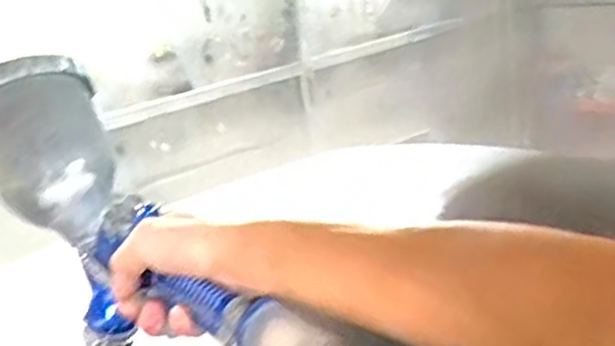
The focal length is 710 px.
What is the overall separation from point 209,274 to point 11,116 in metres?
0.207

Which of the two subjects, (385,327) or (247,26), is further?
(247,26)

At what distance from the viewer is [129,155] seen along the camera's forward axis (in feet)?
8.112

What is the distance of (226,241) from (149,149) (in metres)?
2.141

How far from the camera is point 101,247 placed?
52.0 cm

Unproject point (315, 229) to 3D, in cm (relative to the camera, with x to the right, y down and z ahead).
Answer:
(0.5, 3.3, 42.1)

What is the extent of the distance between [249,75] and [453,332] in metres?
2.305

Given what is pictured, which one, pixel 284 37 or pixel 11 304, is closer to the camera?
pixel 11 304

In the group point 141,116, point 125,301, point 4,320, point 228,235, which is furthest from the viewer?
point 141,116

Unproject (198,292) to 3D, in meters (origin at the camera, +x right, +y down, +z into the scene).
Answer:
(-0.068, 0.074, 0.446)

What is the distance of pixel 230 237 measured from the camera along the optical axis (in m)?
0.436

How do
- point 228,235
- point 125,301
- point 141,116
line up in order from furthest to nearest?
point 141,116, point 125,301, point 228,235

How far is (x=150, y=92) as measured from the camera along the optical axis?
8.332ft

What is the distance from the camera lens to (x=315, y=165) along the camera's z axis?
1.418 metres

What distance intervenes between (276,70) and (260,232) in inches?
88.66

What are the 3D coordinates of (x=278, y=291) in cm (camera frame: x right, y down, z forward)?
(-1.7, 7.1, 42.8)

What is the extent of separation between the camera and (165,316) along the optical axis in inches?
18.60

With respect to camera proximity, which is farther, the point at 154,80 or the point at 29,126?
the point at 154,80

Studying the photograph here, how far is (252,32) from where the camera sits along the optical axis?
2553 millimetres

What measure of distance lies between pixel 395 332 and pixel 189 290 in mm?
135

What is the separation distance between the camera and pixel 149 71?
250.1 cm

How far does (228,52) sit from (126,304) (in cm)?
213.3

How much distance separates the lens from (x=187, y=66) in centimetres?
253.4
